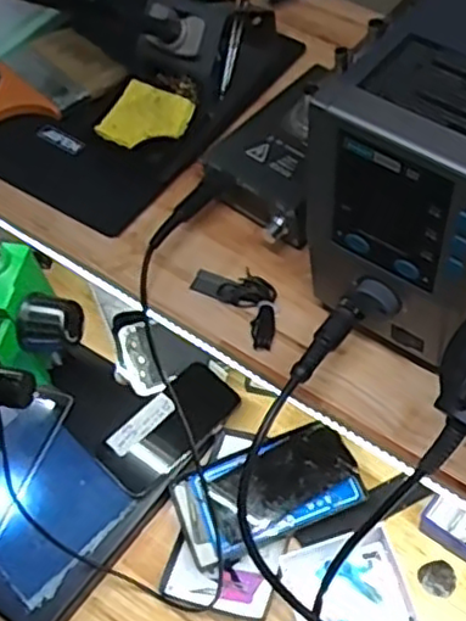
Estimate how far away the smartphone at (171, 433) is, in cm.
77.4
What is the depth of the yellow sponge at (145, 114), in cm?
56.2
